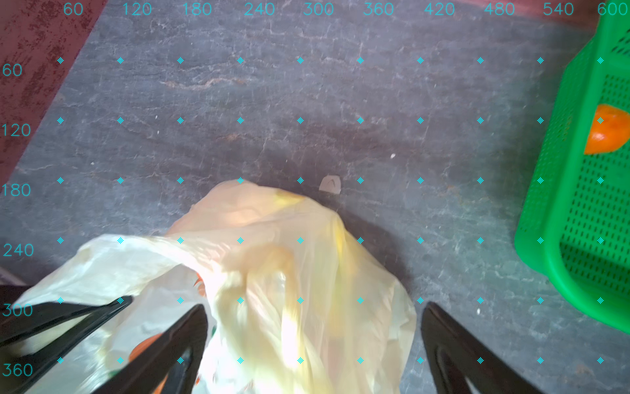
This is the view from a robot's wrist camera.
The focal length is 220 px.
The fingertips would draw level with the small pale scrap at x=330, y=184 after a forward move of 0.25 meters.
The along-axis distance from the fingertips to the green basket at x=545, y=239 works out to 0.11 meters.
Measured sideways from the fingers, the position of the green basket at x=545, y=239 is 0.24 meters to the right.
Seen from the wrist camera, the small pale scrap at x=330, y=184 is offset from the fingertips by 0.03 meters to the right.
